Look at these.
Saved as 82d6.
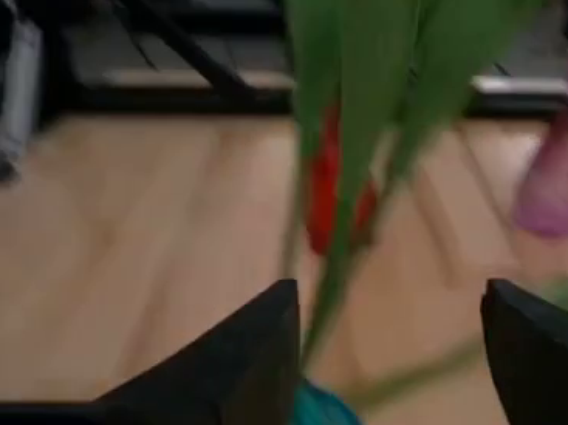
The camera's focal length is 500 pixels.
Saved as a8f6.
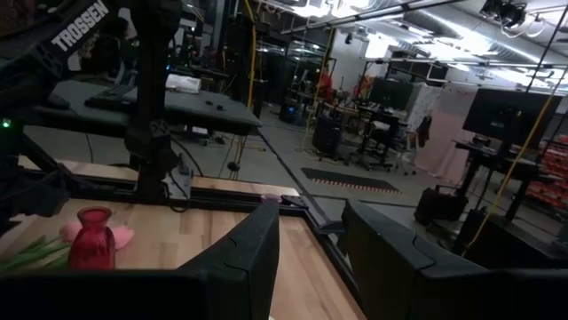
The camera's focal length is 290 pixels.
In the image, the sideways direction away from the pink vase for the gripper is right.
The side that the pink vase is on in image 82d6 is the right.
